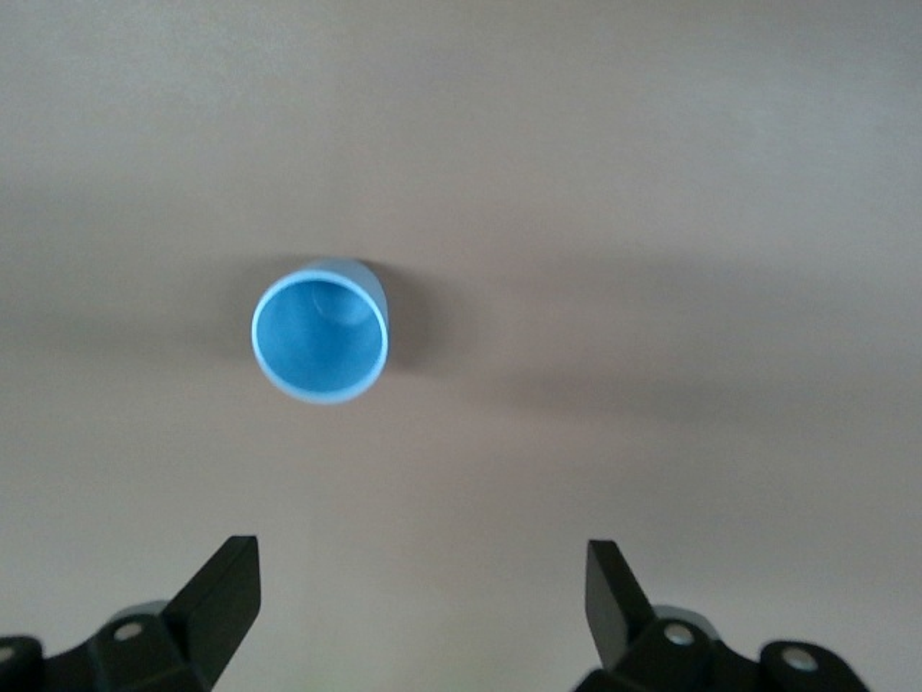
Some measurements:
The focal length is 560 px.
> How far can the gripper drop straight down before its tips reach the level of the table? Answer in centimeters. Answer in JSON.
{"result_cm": 27.7}
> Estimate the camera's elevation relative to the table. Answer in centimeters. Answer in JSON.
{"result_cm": 41.1}
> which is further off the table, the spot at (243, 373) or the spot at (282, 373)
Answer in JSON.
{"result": "spot at (282, 373)"}
